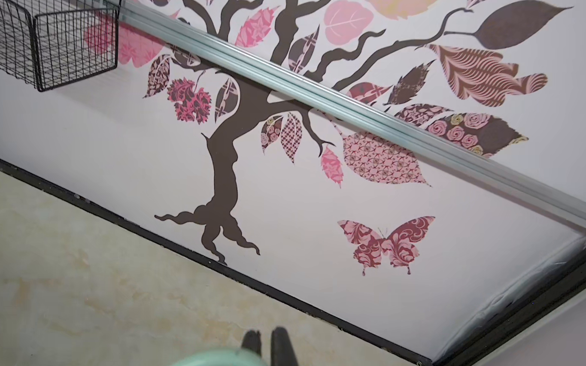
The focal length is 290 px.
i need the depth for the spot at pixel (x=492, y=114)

~0.457 meters

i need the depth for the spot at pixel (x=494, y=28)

~0.404 meters

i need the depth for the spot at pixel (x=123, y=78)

~0.503 meters

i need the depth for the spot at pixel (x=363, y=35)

~0.427 meters

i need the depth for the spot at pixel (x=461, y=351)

~0.673 meters

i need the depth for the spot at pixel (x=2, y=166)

~0.598 meters

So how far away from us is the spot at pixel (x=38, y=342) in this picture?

~0.402 meters

